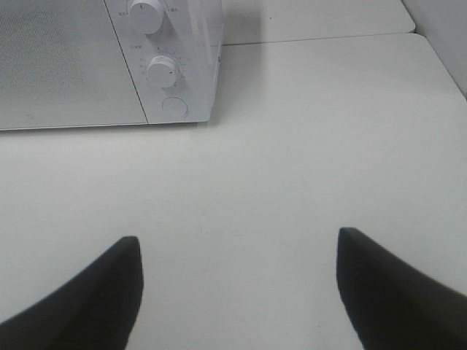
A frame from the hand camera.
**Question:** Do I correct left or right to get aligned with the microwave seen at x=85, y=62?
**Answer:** Left

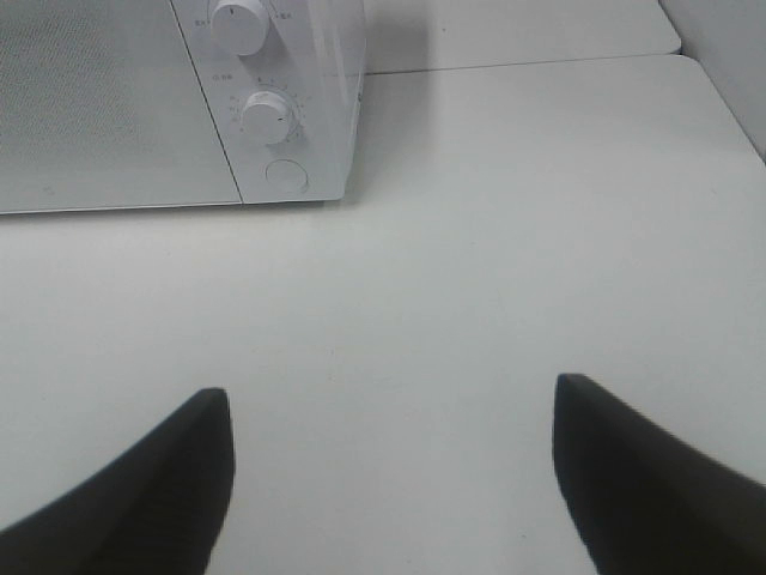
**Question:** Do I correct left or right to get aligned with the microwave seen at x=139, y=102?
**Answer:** Left

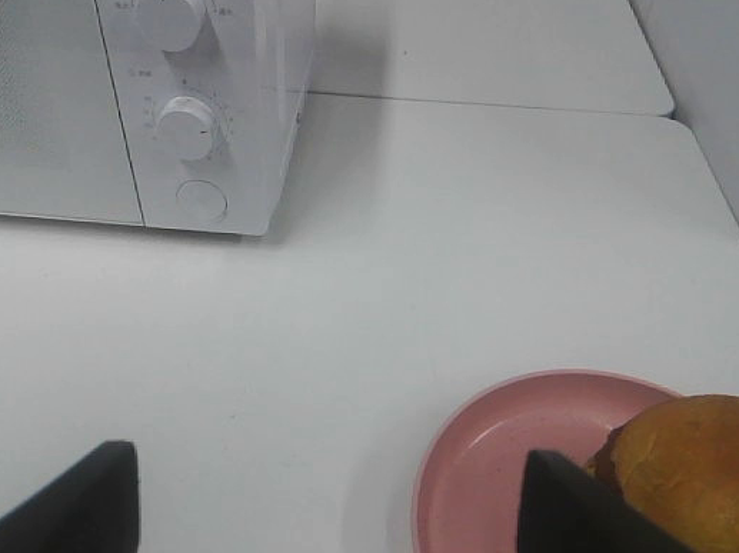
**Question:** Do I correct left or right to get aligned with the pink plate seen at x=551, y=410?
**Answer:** Right

